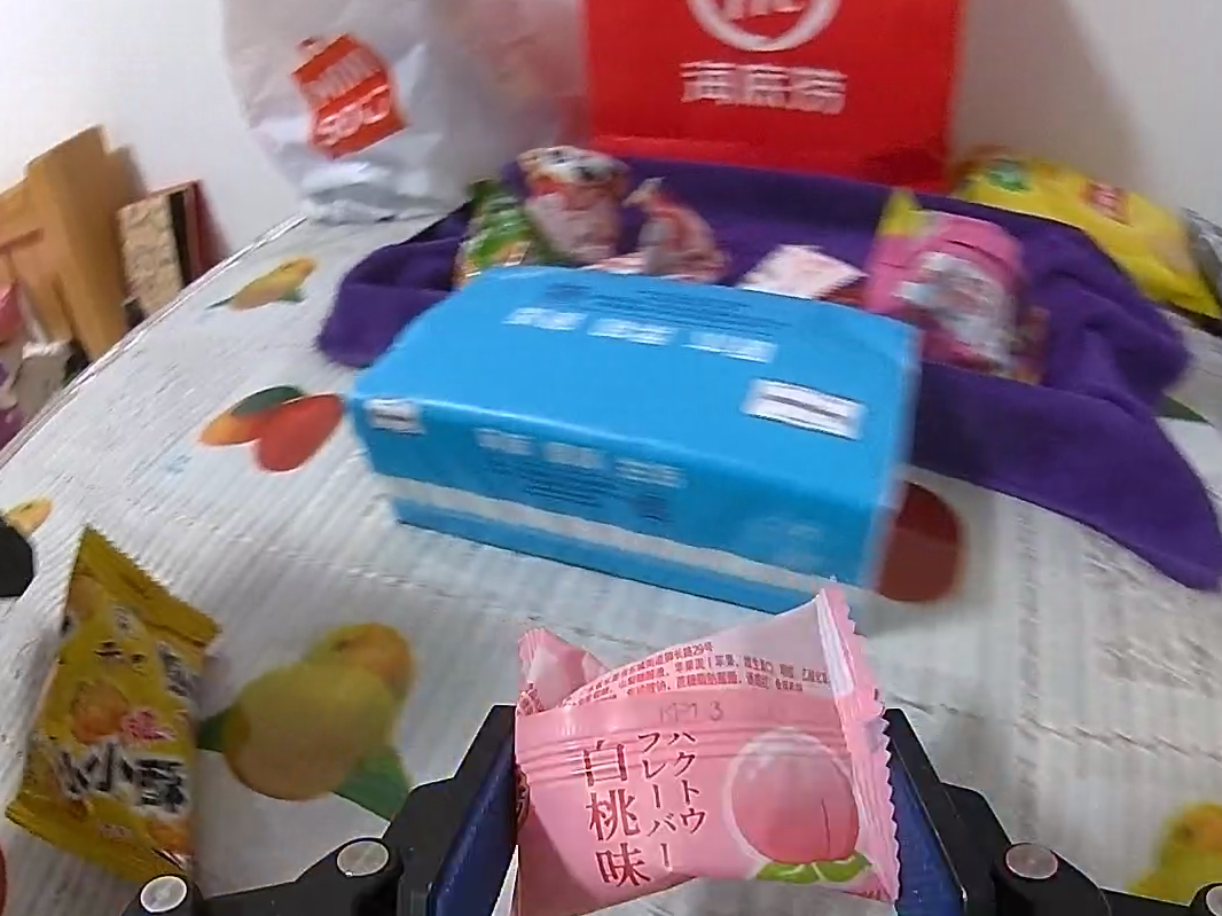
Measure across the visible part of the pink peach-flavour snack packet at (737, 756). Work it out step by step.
Actual size ~ 5.6 cm
Edge pixels: (517, 779), (886, 741)
Apparent size = sqrt((886 - 517)**2 + (779 - 741)**2) = 371 px
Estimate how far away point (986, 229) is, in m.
0.236
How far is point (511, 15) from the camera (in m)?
0.367
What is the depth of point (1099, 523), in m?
0.216
